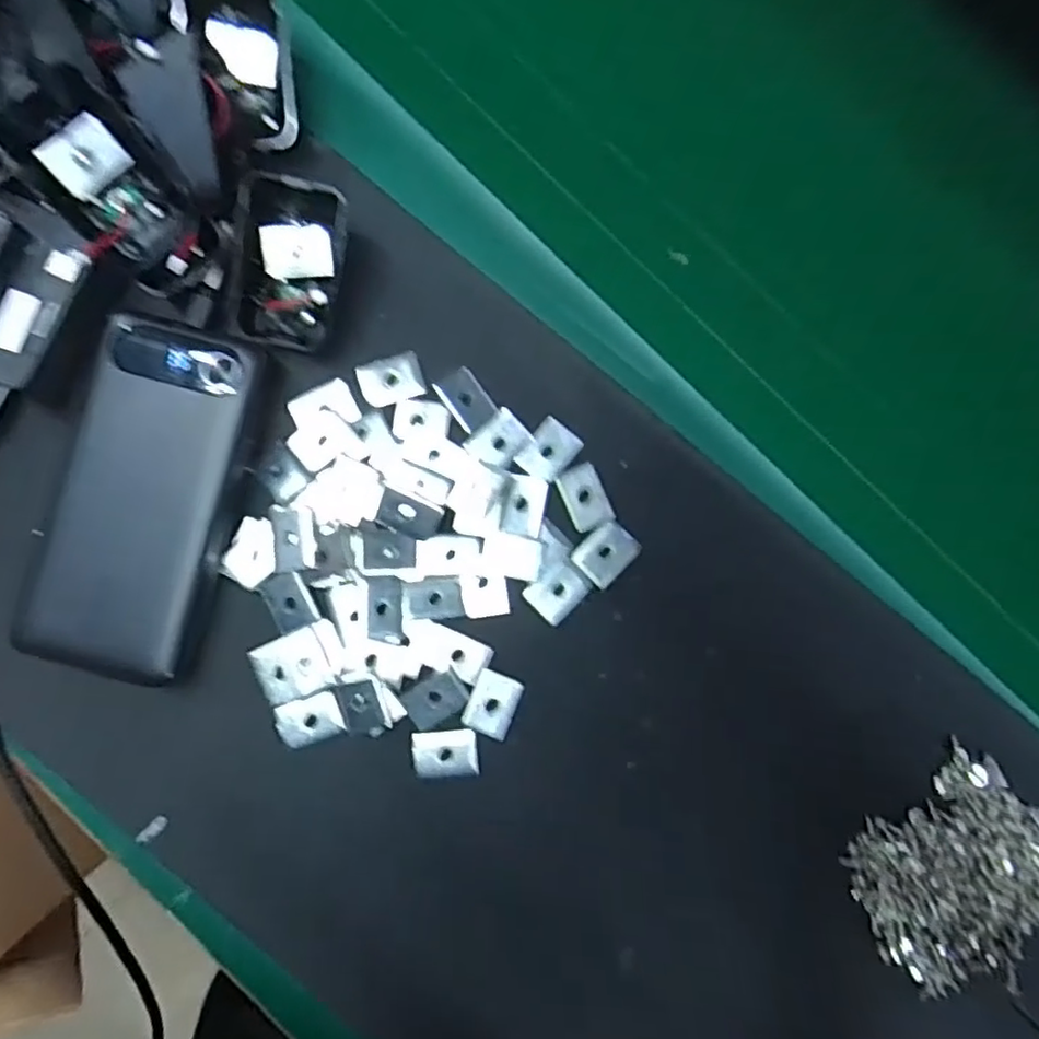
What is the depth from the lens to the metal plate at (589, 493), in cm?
32.9
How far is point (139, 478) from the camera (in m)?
0.298
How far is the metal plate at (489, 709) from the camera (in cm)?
31.9
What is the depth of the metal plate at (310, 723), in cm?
31.7
